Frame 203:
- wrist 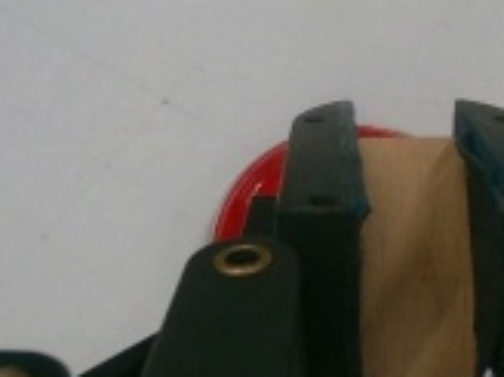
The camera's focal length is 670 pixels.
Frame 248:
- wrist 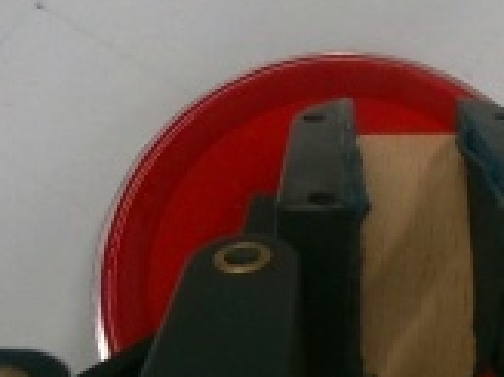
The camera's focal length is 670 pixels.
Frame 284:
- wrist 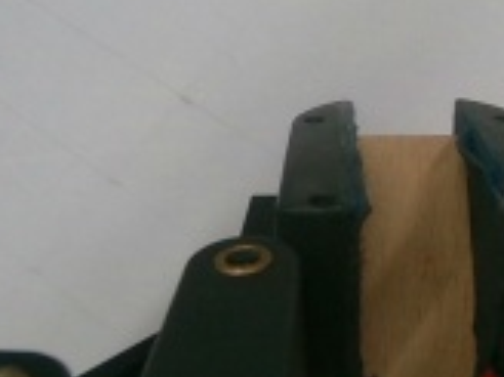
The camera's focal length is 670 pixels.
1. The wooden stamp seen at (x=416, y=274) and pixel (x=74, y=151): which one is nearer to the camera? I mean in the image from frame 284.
the wooden stamp seen at (x=416, y=274)
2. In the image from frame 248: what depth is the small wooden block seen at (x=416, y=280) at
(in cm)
about 9.2 cm
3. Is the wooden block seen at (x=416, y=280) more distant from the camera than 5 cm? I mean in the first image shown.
yes
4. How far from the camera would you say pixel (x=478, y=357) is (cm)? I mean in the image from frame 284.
about 8.8 cm
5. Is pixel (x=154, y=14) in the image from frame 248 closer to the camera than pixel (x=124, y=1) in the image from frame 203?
yes
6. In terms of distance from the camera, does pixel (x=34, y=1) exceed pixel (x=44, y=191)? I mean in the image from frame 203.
yes
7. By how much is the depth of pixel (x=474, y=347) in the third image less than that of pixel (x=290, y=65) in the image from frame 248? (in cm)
2.9 cm
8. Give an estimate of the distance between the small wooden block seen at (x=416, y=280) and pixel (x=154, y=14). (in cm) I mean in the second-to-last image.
about 8.5 cm
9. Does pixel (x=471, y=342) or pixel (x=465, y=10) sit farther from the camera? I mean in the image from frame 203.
pixel (x=465, y=10)
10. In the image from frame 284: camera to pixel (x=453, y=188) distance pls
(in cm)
about 9.6 cm
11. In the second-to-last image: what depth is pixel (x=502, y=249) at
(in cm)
about 7.9 cm
